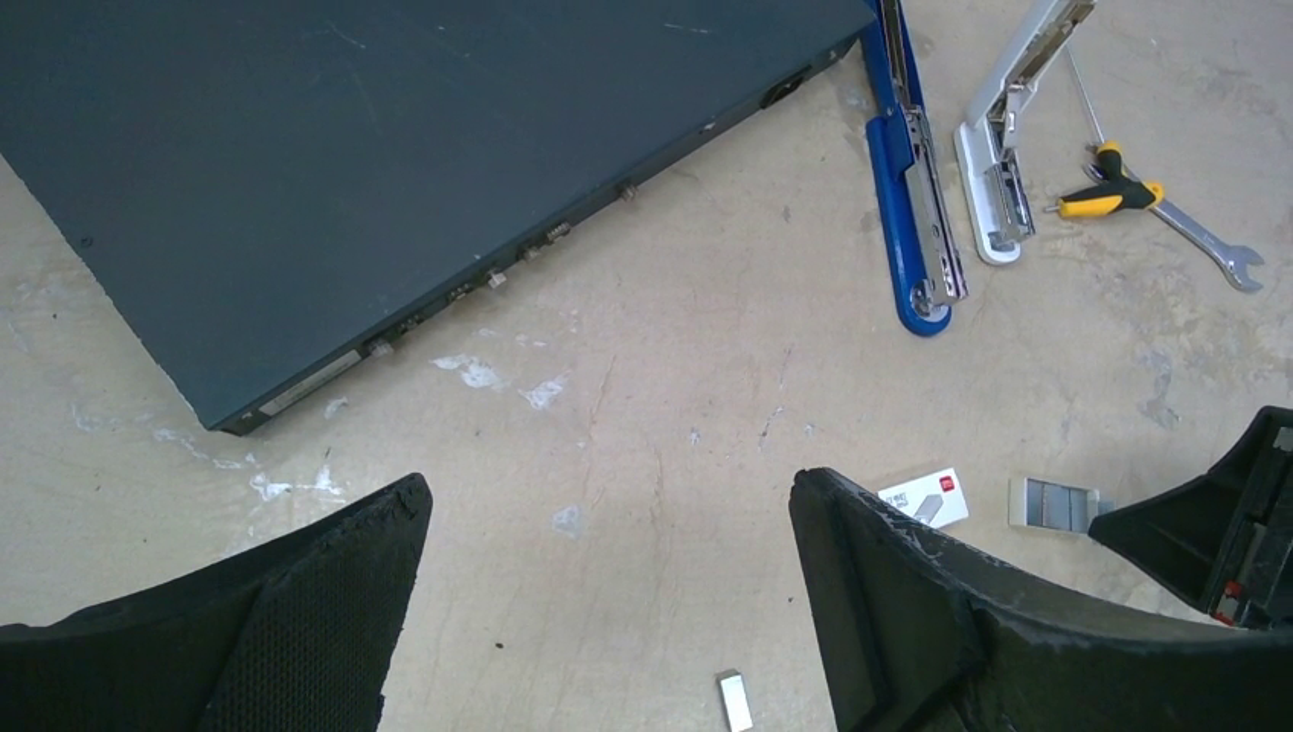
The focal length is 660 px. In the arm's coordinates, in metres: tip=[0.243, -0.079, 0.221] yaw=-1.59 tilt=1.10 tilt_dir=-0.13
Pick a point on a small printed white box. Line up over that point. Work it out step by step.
Small printed white box: at (927, 496)
Going straight down, the gripper lands at: (549, 516)
Offset right in the picture ~ 0.217 m
Offset up in the picture ~ 0.014 m
Picture right, in the arm's axes = (cos(yaw), sin(yaw)) = (cos(-1.59), sin(-1.59)) = (-0.019, -1.000)
Picture up, in the arm's axes = (-sin(yaw), cos(yaw)) = (1.000, -0.019)
Move = offset right * picture right + offset up * picture up = 0.217 * (-0.019, -1.000) + 0.014 * (1.000, -0.019) = (0.010, -0.217) m
New position = tip + move = (0.243, -0.079) + (0.010, -0.217) = (0.253, -0.296) m
Length of the move = sqrt(0.010**2 + (-0.217)**2) = 0.217 m
Lined up before moving (within 0.02 m)? 0.217 >= 0.02, so no
